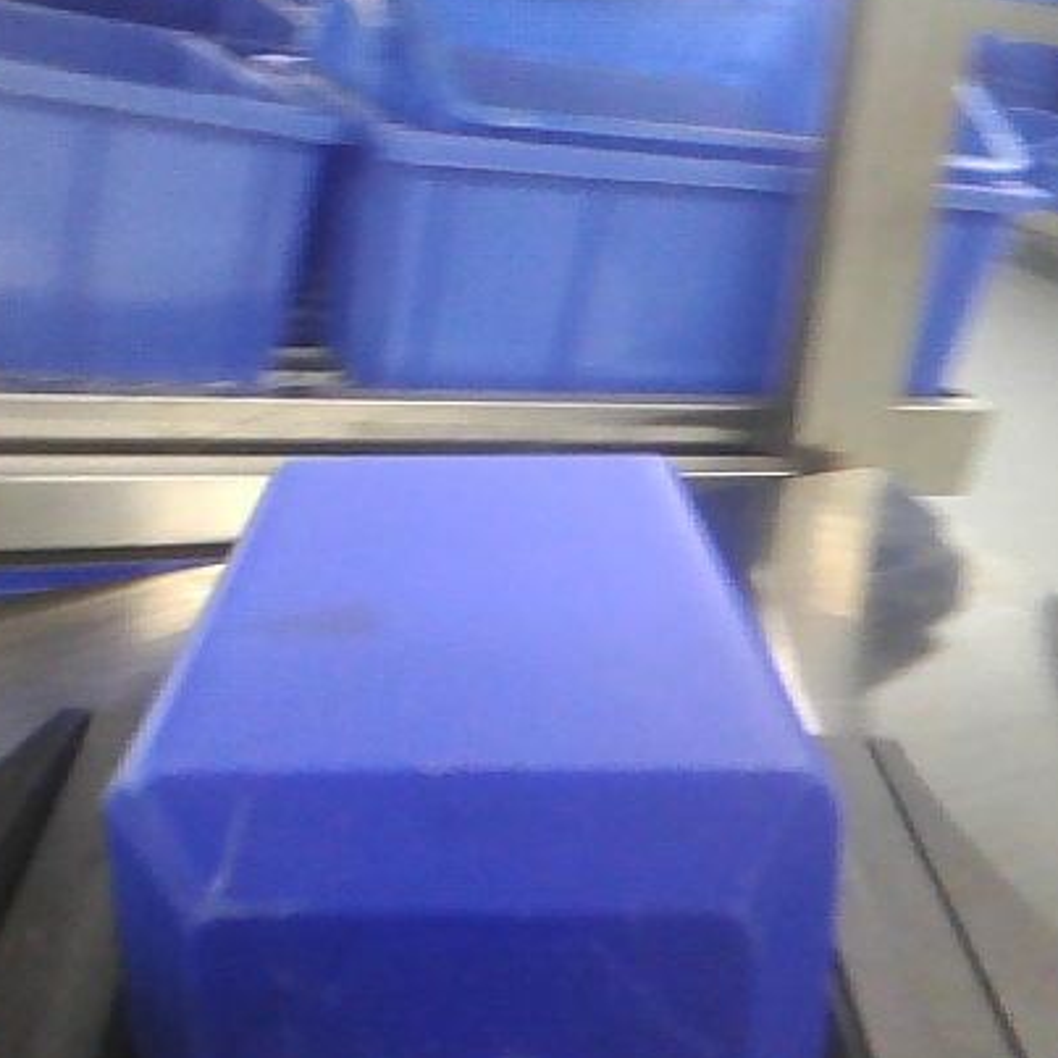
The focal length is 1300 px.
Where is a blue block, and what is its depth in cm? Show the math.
Location: (471, 820)
Opposite edges: (111, 838), (836, 838)
Span in pixels = 836 - 111 = 725 px
True span ≈ 4.3 cm
Depth = focal length · true span / span in pixels = 1300 · 4.3 / 725 = 7.7 cm
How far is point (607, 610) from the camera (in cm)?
9.7
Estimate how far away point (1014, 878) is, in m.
0.488
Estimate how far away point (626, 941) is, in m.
0.074
